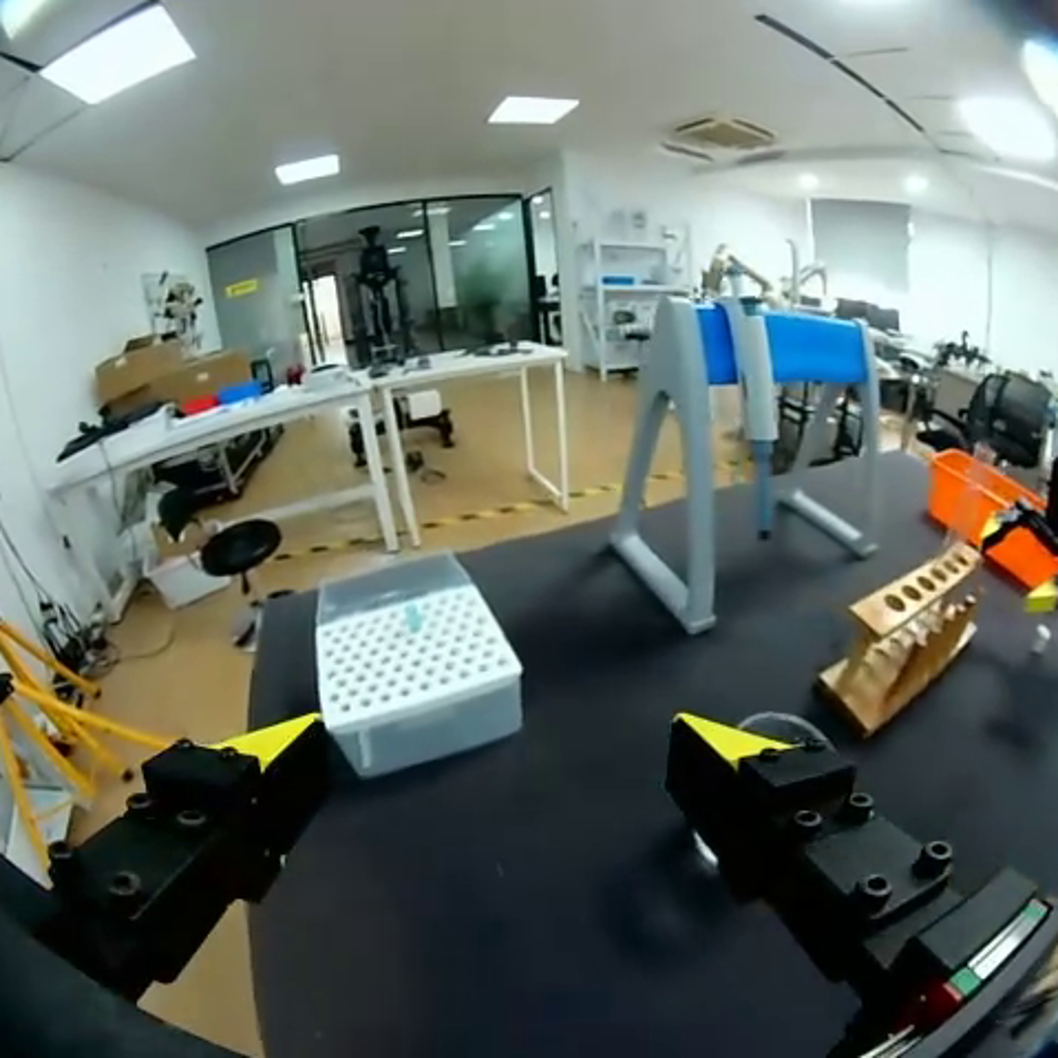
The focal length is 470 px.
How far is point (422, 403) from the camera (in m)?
3.072
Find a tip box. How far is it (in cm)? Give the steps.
Location: (411, 663)
Opposite edges: (316, 691), (505, 635)
Span in pixels = √((505 − 316)² + (691 − 635)²) = 197 px
Physical span ≈ 13.3 cm
Distance from the camera = focal length × physical span / span in pixels = 470 × 13.3 / 197 = 31.7 cm
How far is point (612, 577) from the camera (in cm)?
46.7
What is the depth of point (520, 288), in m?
5.321
